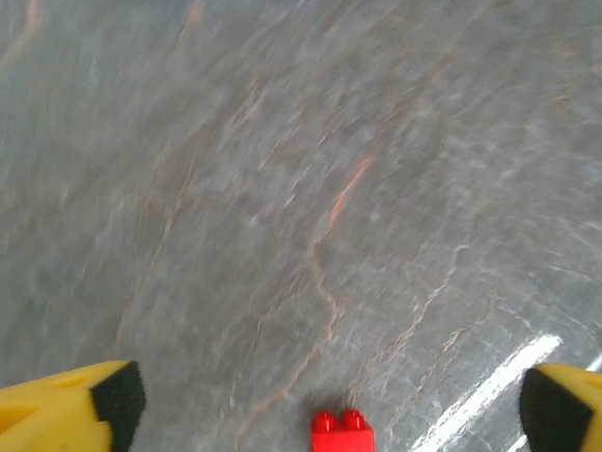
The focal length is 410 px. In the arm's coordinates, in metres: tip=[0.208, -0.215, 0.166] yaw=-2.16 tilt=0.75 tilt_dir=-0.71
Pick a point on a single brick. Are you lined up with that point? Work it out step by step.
Single brick: pixel (341, 443)
Where the gripper would land, going straight down: (306, 365)
Gap right in the picture ≈ 0.017 m
Gap up in the picture ≈ -0.037 m
Picture right, in the arm's axes = (cos(yaw), sin(yaw)) = (cos(-2.16), sin(-2.16)) = (-0.556, -0.831)
Picture up, in the arm's axes = (-sin(yaw), cos(yaw)) = (0.831, -0.556)
Move = gap right · picture right + gap up · picture up = 0.017 · (-0.556, -0.831) + (-0.037) · (0.831, -0.556) = (-0.040, 0.006) m
New position = tip + move = (0.208, -0.215) + (-0.040, 0.006) = (0.168, -0.209) m
Length of the move = √((-0.040)² + 0.006²) = 0.040 m
Lined up (within 0.02 m)? 0.040 ≥ 0.02, so no
